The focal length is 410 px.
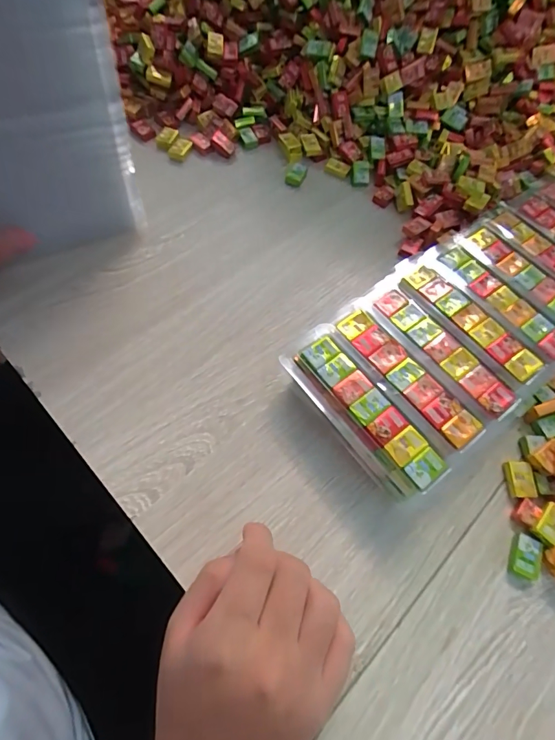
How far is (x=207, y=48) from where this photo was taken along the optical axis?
0.45 meters

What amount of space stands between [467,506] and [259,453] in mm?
155

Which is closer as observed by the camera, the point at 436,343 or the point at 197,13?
the point at 436,343

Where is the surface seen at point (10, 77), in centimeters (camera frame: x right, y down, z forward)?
(-16.3, -17.8, 24.8)

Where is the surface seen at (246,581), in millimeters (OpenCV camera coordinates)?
(-16, 107, 206)

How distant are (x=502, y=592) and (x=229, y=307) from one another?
290 millimetres

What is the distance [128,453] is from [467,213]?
1.250ft

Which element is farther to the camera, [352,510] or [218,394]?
[218,394]

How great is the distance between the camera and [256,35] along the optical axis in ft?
1.48

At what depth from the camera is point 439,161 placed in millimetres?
421

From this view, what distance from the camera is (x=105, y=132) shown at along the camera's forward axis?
29.3 centimetres

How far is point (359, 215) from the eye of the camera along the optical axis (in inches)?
16.55

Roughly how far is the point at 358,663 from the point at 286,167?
1.461 feet

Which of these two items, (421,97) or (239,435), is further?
(421,97)

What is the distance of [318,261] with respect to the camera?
1.280 feet

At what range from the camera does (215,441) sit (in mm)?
302

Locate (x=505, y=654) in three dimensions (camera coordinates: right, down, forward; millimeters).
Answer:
(141, 175, 251)

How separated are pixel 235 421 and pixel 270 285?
135 millimetres

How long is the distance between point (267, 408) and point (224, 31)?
0.44m

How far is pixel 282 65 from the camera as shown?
0.45 metres

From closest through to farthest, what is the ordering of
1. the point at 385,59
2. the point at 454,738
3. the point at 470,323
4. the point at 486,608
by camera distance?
the point at 454,738 → the point at 486,608 → the point at 470,323 → the point at 385,59

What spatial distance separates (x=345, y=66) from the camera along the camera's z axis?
43.1 centimetres

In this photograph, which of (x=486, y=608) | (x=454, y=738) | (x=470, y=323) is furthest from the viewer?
(x=470, y=323)
